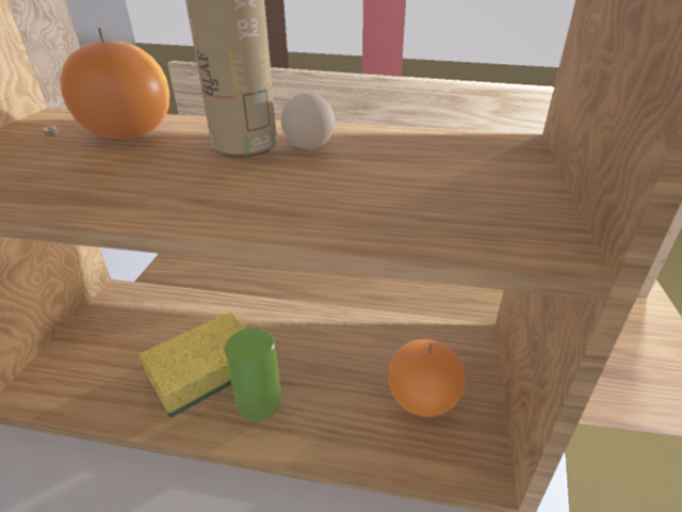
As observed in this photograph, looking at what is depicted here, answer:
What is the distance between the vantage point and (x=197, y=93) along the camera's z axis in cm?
107.0

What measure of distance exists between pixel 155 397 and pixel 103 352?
0.315 feet

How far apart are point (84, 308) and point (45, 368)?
0.09 meters

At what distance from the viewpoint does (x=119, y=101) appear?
350 millimetres

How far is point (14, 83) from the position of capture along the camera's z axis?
433 millimetres

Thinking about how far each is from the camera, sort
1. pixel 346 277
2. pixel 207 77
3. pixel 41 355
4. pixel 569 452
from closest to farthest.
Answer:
pixel 207 77
pixel 41 355
pixel 346 277
pixel 569 452

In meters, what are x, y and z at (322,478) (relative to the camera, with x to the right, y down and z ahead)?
(-0.016, 0.186, 0.380)

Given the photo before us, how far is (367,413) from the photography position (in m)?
0.43

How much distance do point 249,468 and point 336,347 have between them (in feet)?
0.50

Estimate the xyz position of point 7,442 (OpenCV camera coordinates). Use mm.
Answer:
(-307, 171, 420)

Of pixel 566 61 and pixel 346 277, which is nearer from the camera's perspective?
pixel 566 61

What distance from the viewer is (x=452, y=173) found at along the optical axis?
0.33m

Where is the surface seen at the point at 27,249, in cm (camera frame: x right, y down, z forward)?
(-32.1, -0.7, 46.6)

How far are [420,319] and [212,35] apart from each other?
363 mm

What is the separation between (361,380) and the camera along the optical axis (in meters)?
0.46

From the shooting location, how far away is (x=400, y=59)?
179.5 centimetres

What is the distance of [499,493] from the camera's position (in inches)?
14.30

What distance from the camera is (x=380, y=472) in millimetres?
379

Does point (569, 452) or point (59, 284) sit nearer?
point (59, 284)

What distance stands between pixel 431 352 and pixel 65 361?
1.253 feet

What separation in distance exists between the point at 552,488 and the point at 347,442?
6.85 inches

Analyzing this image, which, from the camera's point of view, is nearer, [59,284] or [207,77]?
[207,77]

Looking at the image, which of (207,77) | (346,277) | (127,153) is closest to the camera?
(207,77)
